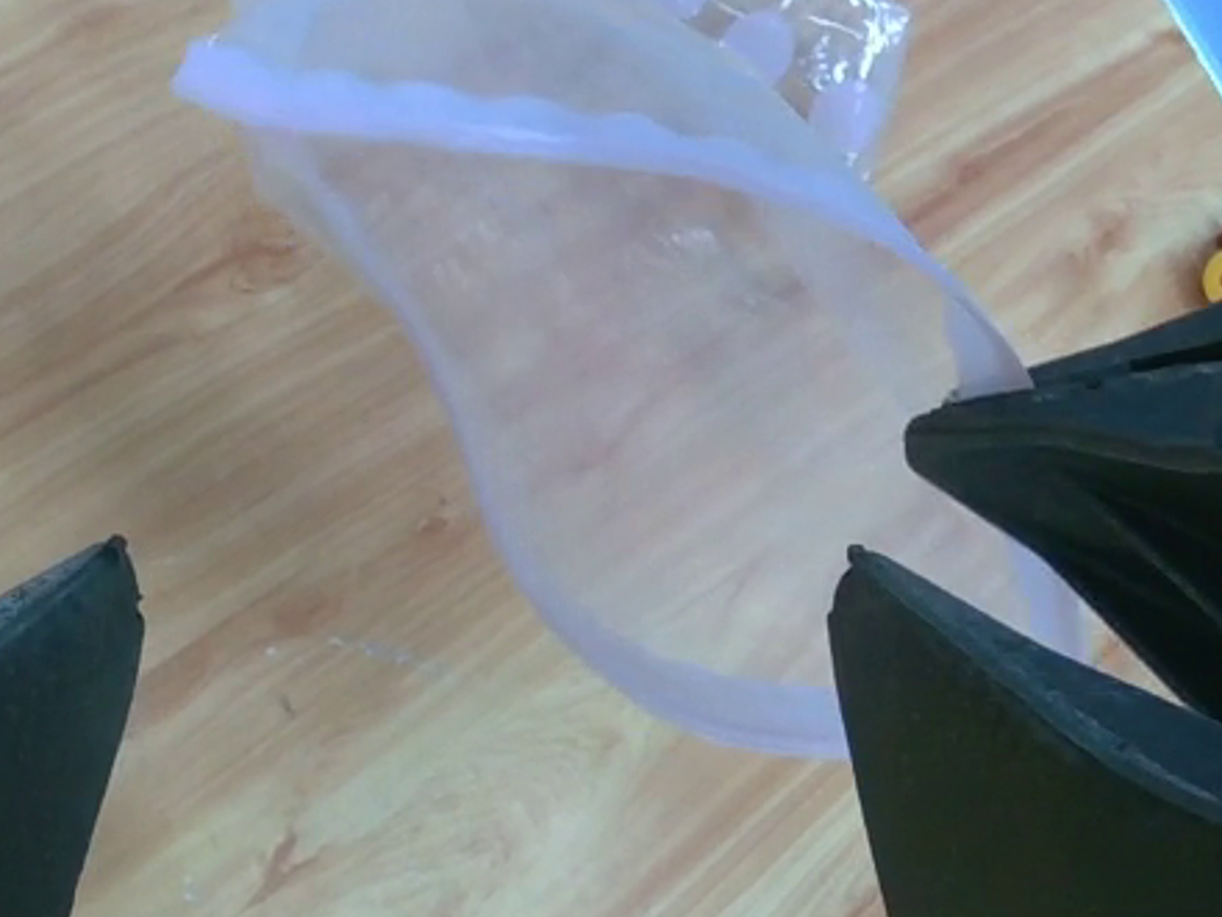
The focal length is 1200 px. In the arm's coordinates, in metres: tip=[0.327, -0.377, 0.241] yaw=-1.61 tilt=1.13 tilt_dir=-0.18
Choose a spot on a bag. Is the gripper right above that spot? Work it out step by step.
Bag: at (642, 301)
Where the gripper would land: (265, 643)
Gap right in the image ≈ 0.122 m
Gap up in the image ≈ 0.120 m
Image right, in the arm's axes = (cos(yaw), sin(yaw)) = (cos(-1.61), sin(-1.61)) = (-0.039, -0.999)
Image up, in the arm's axes = (-sin(yaw), cos(yaw)) = (0.999, -0.039)
Move = gap right * image right + gap up * image up = 0.122 * (-0.039, -0.999) + 0.120 * (0.999, -0.039) = (0.115, -0.127) m
Target = tip + move = (0.327, -0.377) + (0.115, -0.127) = (0.442, -0.504) m
Distance to move = sqrt(0.115^2 + (-0.127)^2) = 0.171 m
Lined up (within 0.02 m)? 0.171 >= 0.02, so no
